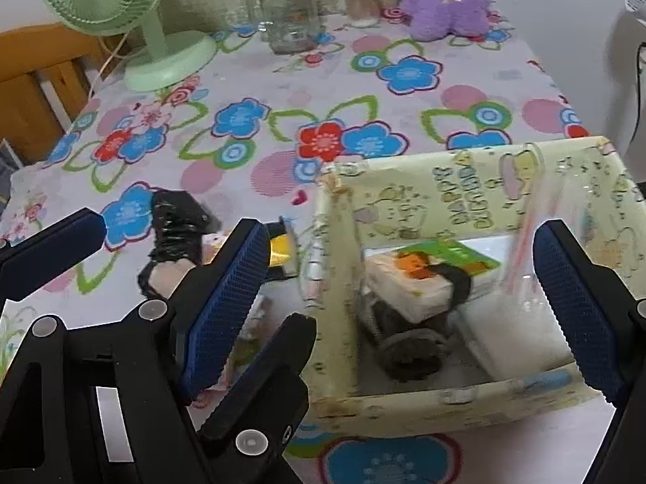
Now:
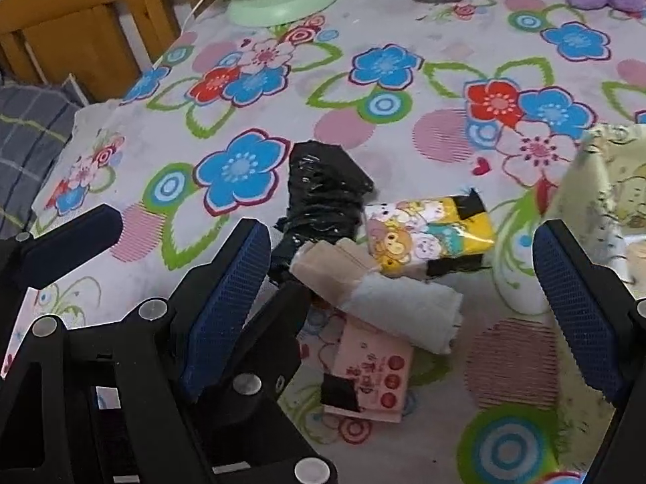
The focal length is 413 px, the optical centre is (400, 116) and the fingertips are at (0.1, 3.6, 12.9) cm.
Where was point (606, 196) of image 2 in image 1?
[318, 221]
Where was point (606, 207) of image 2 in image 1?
[318, 230]
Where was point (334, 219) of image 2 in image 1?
[183, 246]
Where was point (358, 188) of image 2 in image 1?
[199, 223]
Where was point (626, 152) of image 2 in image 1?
[361, 181]
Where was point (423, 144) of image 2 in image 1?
[259, 183]
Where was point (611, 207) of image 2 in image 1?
[322, 229]
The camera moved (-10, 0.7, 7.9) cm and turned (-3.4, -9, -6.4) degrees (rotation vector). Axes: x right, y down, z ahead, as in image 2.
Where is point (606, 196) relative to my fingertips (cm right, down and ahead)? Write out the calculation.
Match in image 1: (318, 221)
Lens distortion: too large to triangulate
Depth ≈ 15.2 cm
Right of the camera ≈ 8.4 cm
Down from the camera ≈ 3.3 cm
From the fingertips = (right, down, depth) − fingertips = (8.4, 3.3, 15.2) − (0.1, 3.6, 12.9) = (8.3, -0.3, 2.3) cm
Would closing now pinch that exact spot? no
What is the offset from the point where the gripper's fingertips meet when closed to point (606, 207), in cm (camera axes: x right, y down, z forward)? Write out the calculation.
Match in image 1: (318, 230)
Lens distortion: too large to triangulate
Depth ≈ 14.8 cm
Right of the camera ≈ 8.3 cm
Down from the camera ≈ 3.6 cm
From the fingertips = (right, down, depth) − fingertips = (8.3, 3.6, 14.8) − (0.1, 3.6, 12.9) = (8.2, 0.0, 1.9) cm
Would closing now pinch that exact spot? no
